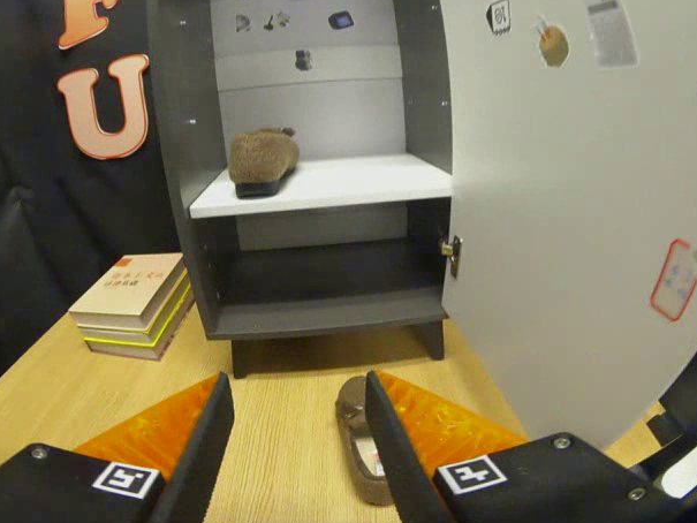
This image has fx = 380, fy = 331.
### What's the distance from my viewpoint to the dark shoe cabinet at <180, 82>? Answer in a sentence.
The distance from the camera to the dark shoe cabinet at <180, 82> is 37.7 centimeters.

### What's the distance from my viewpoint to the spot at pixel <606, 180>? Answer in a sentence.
The distance from the camera to the spot at pixel <606, 180> is 19.2 centimeters.

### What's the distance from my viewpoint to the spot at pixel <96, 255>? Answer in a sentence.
The distance from the camera to the spot at pixel <96, 255> is 88.8 centimeters.

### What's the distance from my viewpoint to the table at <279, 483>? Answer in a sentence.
The distance from the camera to the table at <279, 483> is 36.5 centimeters.

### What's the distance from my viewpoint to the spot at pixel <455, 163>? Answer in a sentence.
The distance from the camera to the spot at pixel <455, 163> is 40.6 centimeters.

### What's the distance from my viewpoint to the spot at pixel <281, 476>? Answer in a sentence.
The distance from the camera to the spot at pixel <281, 476> is 37.4 centimeters.

